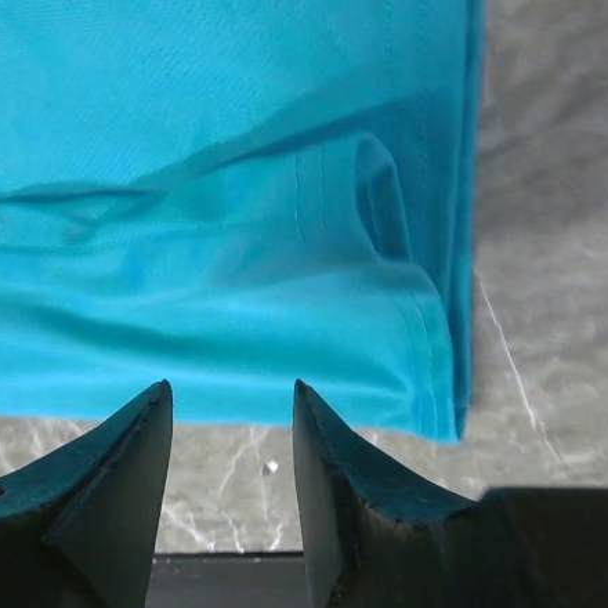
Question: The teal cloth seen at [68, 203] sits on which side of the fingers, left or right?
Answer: Left.

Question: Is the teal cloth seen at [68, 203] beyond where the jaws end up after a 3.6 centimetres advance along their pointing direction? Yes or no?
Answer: Yes.

